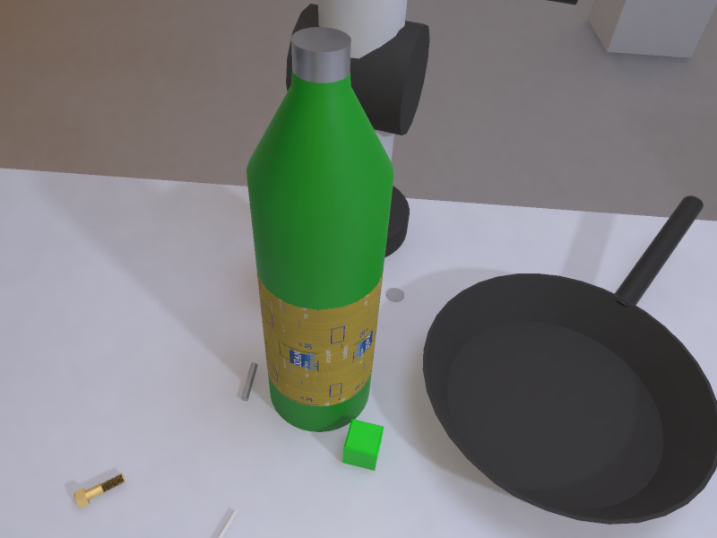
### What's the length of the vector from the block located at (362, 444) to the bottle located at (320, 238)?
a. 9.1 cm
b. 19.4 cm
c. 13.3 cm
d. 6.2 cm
b

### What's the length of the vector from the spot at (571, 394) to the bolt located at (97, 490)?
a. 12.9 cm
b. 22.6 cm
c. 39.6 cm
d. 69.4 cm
c

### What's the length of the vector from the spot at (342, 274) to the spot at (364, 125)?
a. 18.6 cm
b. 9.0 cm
b

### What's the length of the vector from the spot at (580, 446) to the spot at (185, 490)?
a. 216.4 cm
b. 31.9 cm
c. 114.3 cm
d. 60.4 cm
b

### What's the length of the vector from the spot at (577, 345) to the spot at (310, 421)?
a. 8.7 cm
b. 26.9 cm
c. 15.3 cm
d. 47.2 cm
b

